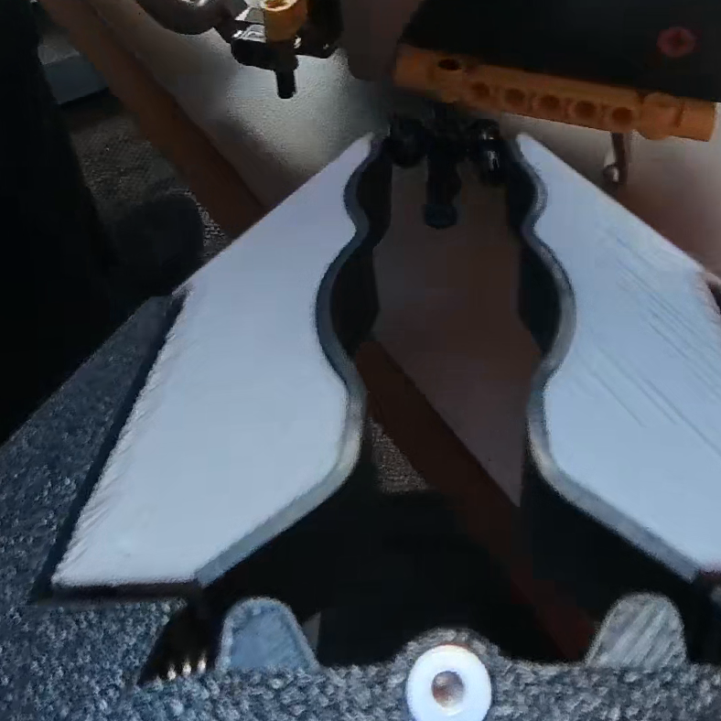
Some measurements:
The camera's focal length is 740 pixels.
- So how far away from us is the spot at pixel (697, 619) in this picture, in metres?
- ~0.066 metres
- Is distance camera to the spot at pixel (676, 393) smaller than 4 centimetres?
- no
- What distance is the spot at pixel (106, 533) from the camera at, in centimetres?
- ~7.4 centimetres
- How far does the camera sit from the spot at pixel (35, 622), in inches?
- ~2.7 inches
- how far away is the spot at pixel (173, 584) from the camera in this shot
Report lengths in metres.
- ~0.070 metres
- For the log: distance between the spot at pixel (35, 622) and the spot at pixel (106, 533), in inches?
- ~0.3 inches
